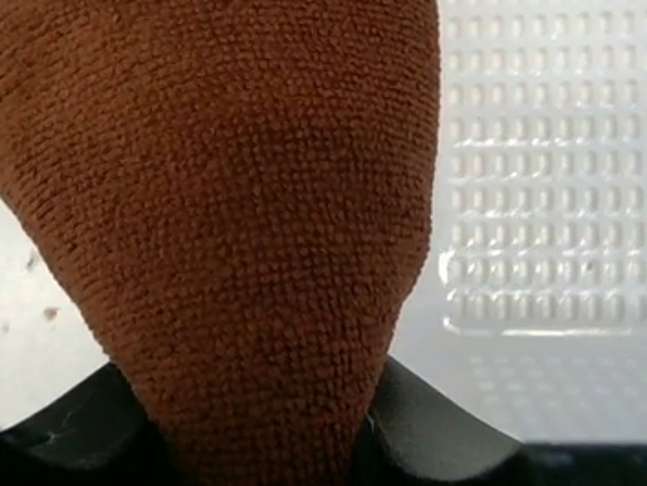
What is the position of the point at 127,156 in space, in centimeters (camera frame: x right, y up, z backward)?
(-2.3, 1.0, -8.3)

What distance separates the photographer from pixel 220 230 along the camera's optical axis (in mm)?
82

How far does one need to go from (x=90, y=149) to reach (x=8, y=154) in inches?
0.50

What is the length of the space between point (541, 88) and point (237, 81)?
0.902ft

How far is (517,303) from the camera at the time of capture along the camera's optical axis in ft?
1.07

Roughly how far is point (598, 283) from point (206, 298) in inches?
10.88

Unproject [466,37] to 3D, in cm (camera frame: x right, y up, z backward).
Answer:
(6.6, 9.5, -33.6)

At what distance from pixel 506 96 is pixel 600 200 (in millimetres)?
62

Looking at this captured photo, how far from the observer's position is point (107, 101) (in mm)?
84

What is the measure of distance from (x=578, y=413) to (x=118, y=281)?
0.28 meters

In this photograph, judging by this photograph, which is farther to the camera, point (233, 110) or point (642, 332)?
point (642, 332)

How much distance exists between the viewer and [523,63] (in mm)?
334

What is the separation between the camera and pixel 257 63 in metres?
0.09

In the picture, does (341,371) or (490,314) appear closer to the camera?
(341,371)

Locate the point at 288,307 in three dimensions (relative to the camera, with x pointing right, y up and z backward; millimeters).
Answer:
(-4, -7, -83)

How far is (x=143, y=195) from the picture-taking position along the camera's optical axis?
8.3 cm

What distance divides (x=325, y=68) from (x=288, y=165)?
14mm

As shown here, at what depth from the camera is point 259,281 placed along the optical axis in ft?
0.27

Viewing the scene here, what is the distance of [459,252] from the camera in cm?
32.8

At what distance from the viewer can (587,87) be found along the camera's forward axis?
333 millimetres

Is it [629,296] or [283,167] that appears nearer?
[283,167]
